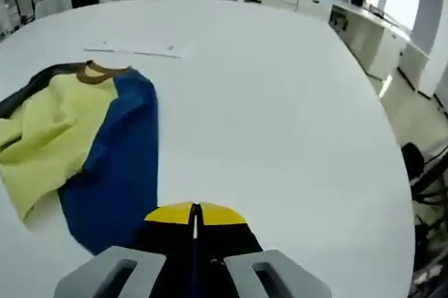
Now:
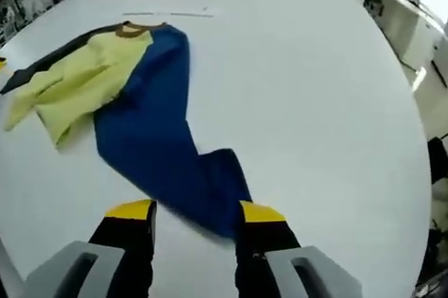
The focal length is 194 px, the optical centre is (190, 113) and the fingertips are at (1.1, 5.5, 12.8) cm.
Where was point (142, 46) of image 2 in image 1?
[105, 99]
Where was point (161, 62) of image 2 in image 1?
[127, 120]
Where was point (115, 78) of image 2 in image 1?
[77, 149]
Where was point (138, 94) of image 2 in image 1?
[104, 166]
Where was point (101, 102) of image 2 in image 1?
[65, 177]
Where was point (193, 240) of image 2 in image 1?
out of view
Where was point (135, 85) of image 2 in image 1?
[99, 155]
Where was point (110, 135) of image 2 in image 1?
[79, 214]
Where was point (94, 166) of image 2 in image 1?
[65, 246]
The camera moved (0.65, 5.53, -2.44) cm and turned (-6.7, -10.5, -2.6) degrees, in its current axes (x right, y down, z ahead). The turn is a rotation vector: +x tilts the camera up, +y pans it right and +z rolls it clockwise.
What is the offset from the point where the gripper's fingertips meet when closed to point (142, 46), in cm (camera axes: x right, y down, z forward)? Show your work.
Same point in image 1: (105, 99)
Lens distortion: too large to triangulate
Estimated depth ≈ 31.1 cm
Right of the camera ≈ -8.2 cm
Down from the camera ≈ -11.6 cm
Offset = (right, down, depth) - fingertips = (-8.2, -11.6, 31.1) - (1.1, 5.5, 12.8) = (-9.3, -17.1, 18.3) cm
If I closed now, would that point be between the fingertips? no
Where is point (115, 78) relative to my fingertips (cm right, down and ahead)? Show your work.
Same point in image 1: (77, 149)
Lens distortion: too large to triangulate
Estimated depth ≈ 25.1 cm
Right of the camera ≈ -10.4 cm
Down from the camera ≈ -4.8 cm
Offset = (right, down, depth) - fingertips = (-10.4, -4.8, 25.1) - (1.1, 5.5, 12.8) = (-11.5, -10.3, 12.3) cm
If I closed now, would that point be between the fingertips? no
